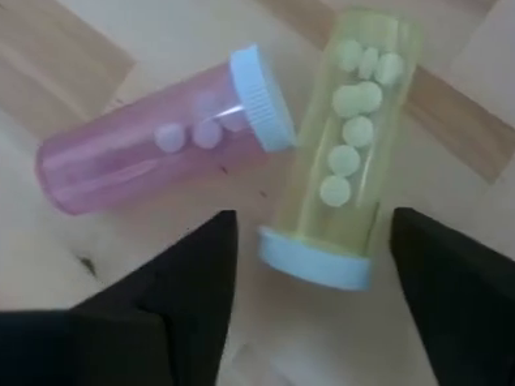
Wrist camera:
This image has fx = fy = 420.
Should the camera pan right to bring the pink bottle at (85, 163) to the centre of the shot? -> no
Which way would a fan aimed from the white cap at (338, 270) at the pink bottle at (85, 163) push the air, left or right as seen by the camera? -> left
